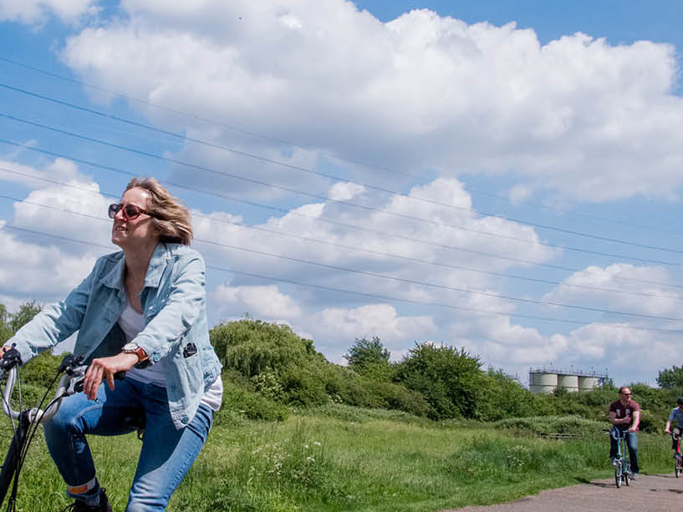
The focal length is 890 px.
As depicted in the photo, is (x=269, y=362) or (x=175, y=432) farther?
(x=269, y=362)

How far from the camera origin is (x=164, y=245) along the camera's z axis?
388 centimetres

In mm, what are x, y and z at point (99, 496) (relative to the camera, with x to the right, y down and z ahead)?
(-1117, 1119, 3959)

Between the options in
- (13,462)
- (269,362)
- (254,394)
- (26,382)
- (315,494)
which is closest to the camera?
(13,462)

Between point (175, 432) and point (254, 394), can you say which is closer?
point (175, 432)

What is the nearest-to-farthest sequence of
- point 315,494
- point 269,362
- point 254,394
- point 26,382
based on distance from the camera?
1. point 315,494
2. point 26,382
3. point 254,394
4. point 269,362

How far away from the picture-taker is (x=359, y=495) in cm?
1251

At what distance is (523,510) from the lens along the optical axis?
502 inches

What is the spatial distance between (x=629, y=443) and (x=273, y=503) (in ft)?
34.6

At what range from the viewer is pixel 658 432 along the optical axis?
160 feet

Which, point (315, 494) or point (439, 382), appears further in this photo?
point (439, 382)

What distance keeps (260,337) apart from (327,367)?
18.2ft

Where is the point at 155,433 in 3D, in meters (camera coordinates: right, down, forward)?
(-0.82, 0.79, 3.83)

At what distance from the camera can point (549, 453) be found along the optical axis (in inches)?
866

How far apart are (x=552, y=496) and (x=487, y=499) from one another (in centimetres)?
216

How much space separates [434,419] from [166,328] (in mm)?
57768

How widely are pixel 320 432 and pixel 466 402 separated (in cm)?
4194

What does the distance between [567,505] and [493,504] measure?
4.07 feet

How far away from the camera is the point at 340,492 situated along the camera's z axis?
488 inches

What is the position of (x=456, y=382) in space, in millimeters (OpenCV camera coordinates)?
(8162, 9324, 66796)

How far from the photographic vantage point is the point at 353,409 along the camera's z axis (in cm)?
4874

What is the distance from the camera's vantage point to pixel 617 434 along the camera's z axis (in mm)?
18929

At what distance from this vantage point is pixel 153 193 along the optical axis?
12.9 feet
